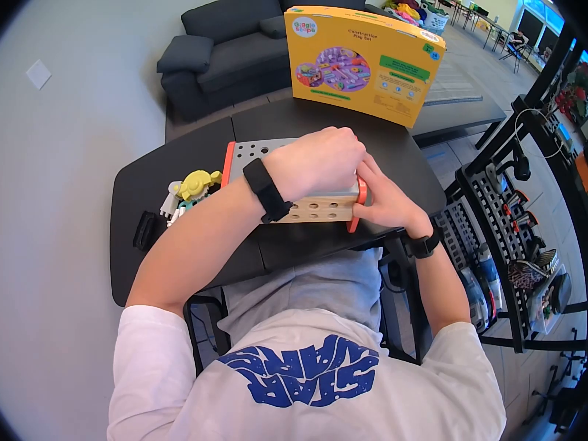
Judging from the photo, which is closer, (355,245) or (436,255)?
(436,255)

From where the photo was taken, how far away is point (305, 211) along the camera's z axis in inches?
16.22

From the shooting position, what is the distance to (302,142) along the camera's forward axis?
0.235 metres

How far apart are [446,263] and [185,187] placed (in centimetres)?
59.7

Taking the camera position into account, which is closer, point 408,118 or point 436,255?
point 436,255

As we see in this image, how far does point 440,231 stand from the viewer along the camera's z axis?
0.323m

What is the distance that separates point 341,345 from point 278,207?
9.04 inches

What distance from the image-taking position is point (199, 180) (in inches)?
20.65

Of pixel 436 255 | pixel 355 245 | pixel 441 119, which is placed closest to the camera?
pixel 436 255

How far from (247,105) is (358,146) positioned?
160.1 centimetres

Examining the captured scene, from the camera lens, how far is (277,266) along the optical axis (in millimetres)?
513

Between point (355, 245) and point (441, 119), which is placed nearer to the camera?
point (355, 245)

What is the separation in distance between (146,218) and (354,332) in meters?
0.597

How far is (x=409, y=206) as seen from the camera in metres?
0.325

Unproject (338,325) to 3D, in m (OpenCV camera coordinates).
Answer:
(0.087, 0.202, 0.397)

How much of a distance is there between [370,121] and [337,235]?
403 mm

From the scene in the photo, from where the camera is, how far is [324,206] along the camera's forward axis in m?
0.395

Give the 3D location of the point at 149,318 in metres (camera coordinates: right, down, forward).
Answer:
(-0.152, 0.103, 0.185)

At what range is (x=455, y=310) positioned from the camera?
0.303m

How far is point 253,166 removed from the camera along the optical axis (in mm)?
224

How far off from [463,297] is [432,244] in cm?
13.0

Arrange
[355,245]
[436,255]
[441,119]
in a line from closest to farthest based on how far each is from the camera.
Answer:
[436,255]
[355,245]
[441,119]

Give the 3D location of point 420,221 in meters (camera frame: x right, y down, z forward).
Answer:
(0.201, 0.002, 0.319)
